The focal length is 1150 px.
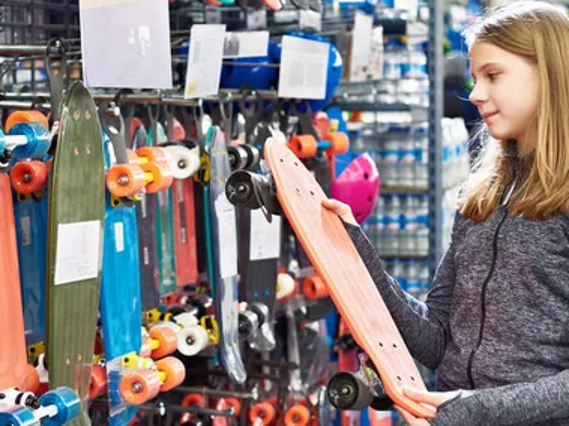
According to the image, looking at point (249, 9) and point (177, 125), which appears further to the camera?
point (249, 9)

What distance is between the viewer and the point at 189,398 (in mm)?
2994

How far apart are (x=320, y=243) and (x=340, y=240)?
3.0 inches

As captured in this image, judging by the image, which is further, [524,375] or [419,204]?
[419,204]

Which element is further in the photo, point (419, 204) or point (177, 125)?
point (419, 204)

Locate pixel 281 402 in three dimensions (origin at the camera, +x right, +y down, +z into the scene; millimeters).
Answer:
(-8, 544, 3305)

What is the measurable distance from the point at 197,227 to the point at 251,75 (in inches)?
19.4

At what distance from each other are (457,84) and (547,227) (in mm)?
6788

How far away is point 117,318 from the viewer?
92.6 inches

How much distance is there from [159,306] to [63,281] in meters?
0.50

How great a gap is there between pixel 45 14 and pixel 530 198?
1712 millimetres

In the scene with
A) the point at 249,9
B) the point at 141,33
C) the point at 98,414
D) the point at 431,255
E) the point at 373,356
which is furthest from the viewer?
the point at 431,255

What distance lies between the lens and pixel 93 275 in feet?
7.32

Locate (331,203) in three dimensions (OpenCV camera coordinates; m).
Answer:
(0.08, -0.02, 2.03)

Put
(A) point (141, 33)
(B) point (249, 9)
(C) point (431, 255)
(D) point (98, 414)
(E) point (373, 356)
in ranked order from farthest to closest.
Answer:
(C) point (431, 255)
(B) point (249, 9)
(D) point (98, 414)
(A) point (141, 33)
(E) point (373, 356)

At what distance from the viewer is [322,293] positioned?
3.25 metres

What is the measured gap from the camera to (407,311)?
82.7 inches

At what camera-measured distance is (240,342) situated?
2950mm

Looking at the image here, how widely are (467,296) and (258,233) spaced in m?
0.98

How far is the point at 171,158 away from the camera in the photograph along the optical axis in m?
2.50

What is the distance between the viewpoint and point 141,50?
2324 mm

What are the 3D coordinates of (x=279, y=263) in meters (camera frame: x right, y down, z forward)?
(-0.01, 0.14, 3.19)

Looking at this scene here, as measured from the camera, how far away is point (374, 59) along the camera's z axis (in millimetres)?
3831
